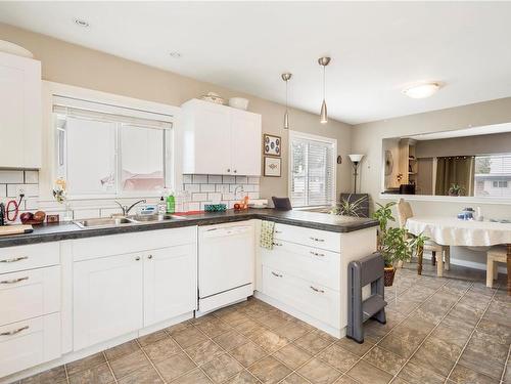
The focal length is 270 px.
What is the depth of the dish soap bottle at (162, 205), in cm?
285.5
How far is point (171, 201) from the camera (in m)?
2.887
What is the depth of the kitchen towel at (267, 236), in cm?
266.4
